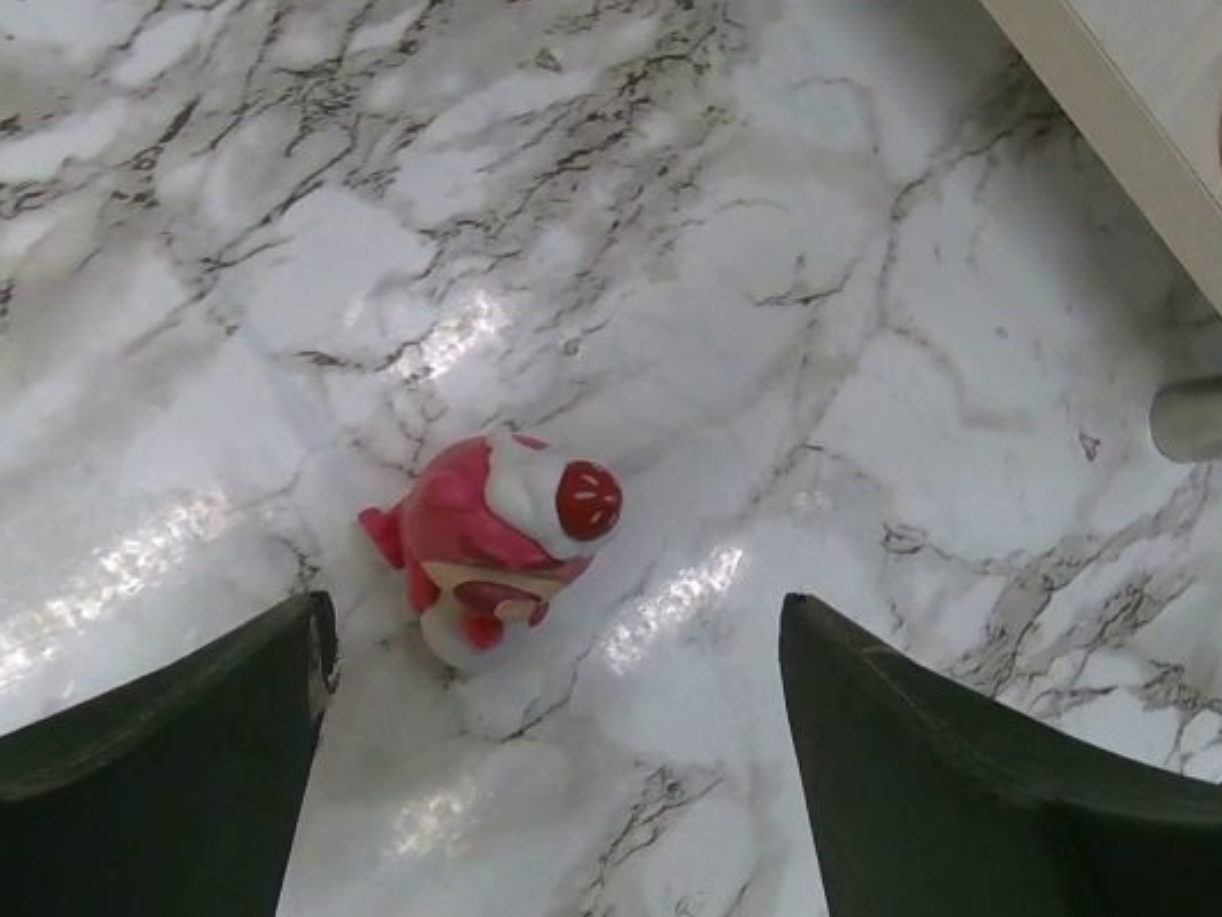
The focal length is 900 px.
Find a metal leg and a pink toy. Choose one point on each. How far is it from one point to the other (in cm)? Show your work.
Metal leg: at (1216, 417), depth ≈ 24.9 cm
Pink toy: at (501, 525), depth ≈ 15.5 cm
Difference in the image plane ≈ 19.2 cm
Depth difference = 24.9 − 15.5 = 9.4 cm
Straight-line distance = √(difference in the image plane² + depth difference²) = √(19.2² + 9.4²) = 21.4 cm
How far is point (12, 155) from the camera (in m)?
0.185
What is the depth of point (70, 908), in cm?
7.5
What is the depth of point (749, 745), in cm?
22.6
